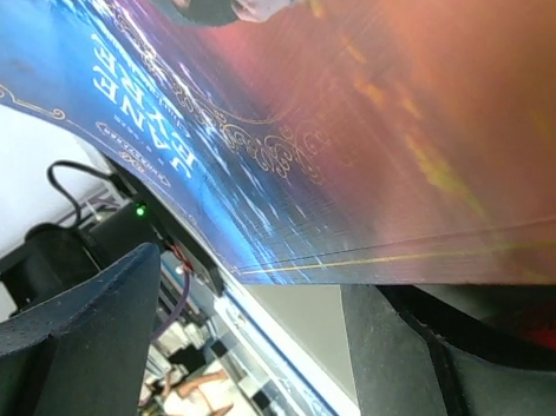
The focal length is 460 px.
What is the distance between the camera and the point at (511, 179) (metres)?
approx. 0.053m
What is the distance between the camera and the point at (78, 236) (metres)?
approx. 0.436m
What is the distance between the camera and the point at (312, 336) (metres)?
approx. 0.283m
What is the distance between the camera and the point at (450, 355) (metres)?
approx. 0.070m
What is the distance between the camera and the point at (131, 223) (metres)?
approx. 0.441m
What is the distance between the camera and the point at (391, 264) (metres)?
approx. 0.088m
